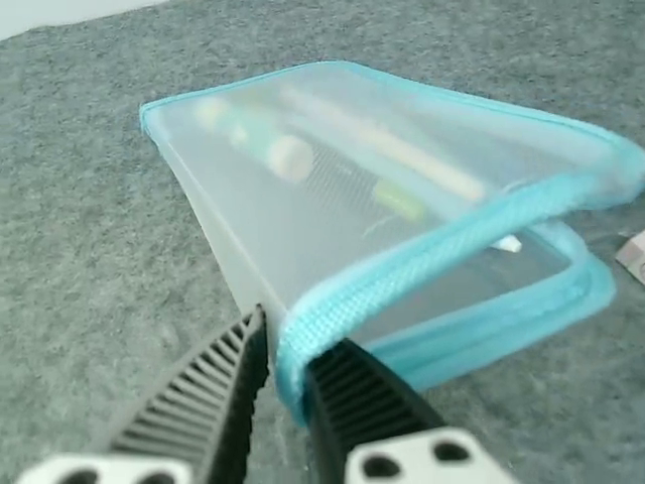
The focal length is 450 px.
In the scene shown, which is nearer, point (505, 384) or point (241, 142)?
point (505, 384)

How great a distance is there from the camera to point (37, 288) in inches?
8.68

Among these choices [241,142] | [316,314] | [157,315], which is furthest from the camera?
[241,142]

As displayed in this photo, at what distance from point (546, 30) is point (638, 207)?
0.483 feet

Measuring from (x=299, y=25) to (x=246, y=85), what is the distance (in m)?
0.08

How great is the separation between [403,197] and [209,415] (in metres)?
0.13

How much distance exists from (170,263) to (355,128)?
0.11 metres

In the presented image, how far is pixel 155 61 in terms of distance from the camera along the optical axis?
1.036 ft

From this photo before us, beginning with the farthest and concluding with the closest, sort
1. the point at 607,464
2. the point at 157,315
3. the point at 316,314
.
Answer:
the point at 157,315 > the point at 607,464 > the point at 316,314

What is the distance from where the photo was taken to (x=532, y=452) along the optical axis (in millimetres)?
163

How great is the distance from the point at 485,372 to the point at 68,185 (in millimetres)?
237

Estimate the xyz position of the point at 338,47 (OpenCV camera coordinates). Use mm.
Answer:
(11, -132, 308)

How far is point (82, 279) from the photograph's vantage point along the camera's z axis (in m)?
0.22

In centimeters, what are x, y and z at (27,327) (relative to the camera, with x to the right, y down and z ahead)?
(-13.5, 3.8, 20.9)

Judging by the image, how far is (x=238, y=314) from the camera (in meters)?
0.20

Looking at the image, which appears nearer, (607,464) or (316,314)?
(316,314)

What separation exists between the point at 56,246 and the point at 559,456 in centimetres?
24.3

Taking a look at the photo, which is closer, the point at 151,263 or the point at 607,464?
the point at 607,464

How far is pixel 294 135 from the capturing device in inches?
9.00

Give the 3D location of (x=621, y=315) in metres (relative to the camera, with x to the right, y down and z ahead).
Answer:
(0.124, 0.029, 0.188)

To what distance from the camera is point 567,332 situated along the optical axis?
185 mm

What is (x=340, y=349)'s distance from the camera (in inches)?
4.18

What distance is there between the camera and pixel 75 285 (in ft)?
0.72
